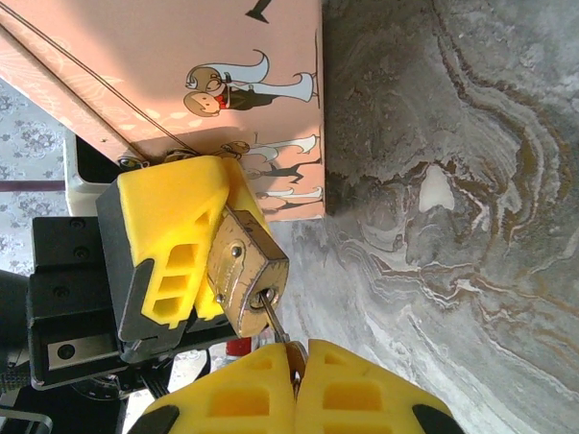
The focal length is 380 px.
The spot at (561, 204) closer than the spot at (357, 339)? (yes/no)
yes
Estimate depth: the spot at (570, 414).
8.6cm
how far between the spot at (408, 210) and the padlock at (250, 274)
8.7cm
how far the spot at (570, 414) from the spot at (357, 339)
12.4cm
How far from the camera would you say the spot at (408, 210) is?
15.7cm
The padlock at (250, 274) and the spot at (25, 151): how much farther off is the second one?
51.4cm
